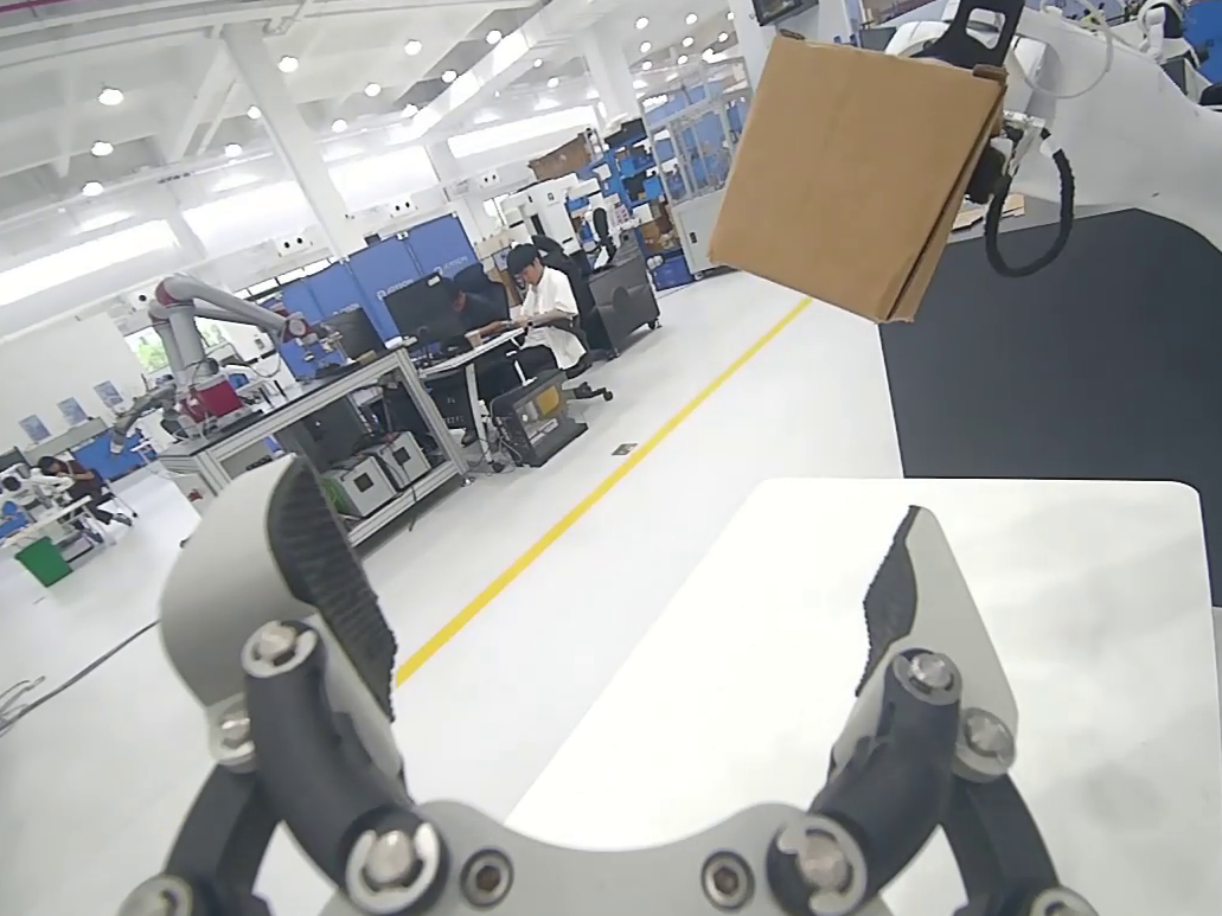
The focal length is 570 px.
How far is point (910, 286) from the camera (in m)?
0.197
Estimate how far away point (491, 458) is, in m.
3.512
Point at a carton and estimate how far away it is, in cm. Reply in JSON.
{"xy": [851, 174], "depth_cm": 19.1}
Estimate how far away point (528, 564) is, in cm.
241.6
